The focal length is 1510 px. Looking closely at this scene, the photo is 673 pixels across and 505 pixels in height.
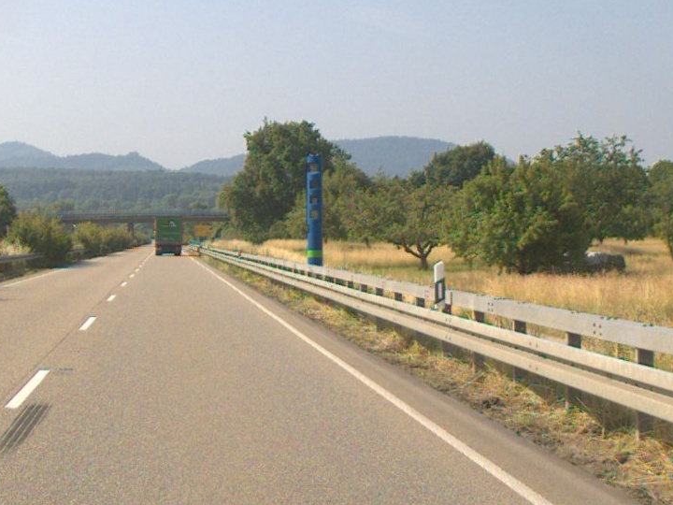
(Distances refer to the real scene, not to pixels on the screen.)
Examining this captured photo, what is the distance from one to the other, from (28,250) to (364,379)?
6041 centimetres

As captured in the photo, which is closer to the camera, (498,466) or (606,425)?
(498,466)

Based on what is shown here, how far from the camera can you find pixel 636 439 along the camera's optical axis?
12.0m

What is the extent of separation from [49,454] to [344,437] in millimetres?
2526

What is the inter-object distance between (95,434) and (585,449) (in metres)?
3.90

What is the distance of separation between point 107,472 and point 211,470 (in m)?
0.70

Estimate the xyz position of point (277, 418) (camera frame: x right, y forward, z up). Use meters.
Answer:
(-0.52, 13.19, -1.38)

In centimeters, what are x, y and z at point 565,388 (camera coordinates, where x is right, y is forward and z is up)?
(206, 1393, -117)

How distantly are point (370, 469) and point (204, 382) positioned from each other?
20.5 ft

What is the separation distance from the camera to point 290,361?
63.9 feet

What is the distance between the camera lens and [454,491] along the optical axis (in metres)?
9.45

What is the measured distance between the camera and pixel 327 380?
669 inches

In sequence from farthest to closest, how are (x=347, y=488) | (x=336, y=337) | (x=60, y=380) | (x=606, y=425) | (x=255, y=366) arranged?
(x=336, y=337)
(x=255, y=366)
(x=60, y=380)
(x=606, y=425)
(x=347, y=488)

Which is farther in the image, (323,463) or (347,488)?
(323,463)

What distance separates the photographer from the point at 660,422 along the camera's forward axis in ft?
37.7

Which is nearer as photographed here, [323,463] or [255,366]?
[323,463]

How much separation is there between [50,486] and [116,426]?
2975 millimetres

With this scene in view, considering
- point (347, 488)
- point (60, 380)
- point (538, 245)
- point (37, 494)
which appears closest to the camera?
point (37, 494)

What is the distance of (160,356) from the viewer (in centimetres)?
1959

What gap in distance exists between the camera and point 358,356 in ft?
66.3

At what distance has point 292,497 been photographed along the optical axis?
9.09 meters

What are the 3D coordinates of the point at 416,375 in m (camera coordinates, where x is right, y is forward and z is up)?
(0.95, 18.39, -1.41)

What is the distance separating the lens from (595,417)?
13.1 m
